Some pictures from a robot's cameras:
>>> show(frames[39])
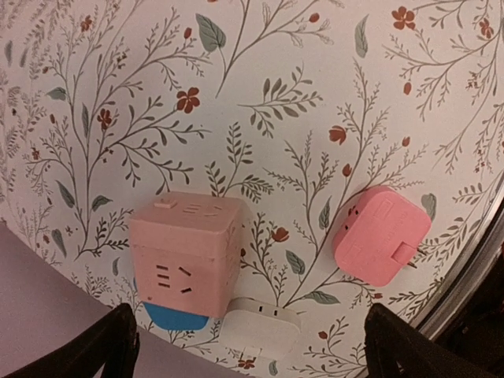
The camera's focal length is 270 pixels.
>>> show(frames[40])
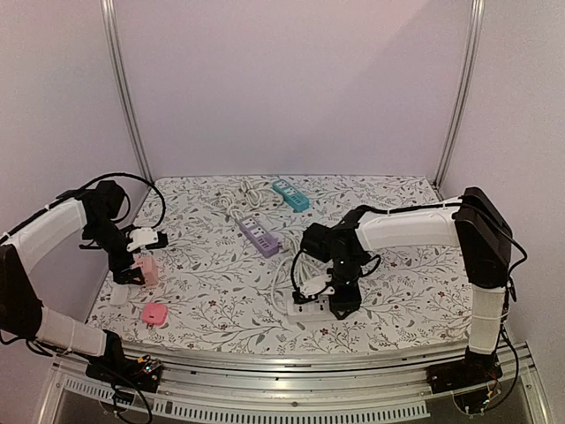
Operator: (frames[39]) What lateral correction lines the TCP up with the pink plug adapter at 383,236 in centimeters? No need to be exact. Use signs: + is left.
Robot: -9
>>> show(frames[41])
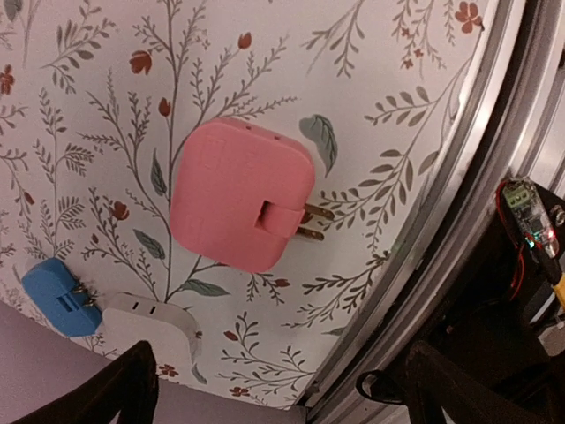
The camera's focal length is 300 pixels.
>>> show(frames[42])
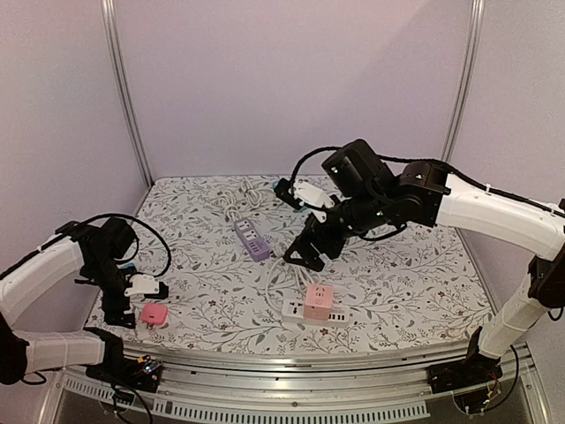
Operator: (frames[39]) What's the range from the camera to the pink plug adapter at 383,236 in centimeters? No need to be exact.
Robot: 16
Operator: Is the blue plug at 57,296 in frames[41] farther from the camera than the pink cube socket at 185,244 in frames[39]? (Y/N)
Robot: Y
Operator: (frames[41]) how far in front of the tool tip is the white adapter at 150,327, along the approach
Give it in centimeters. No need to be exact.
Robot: 6
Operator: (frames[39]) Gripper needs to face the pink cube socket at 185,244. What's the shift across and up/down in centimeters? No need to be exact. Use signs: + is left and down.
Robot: 3, 0
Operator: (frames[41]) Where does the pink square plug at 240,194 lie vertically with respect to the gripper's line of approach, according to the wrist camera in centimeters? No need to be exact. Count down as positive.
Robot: -4
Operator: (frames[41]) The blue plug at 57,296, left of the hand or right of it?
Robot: left
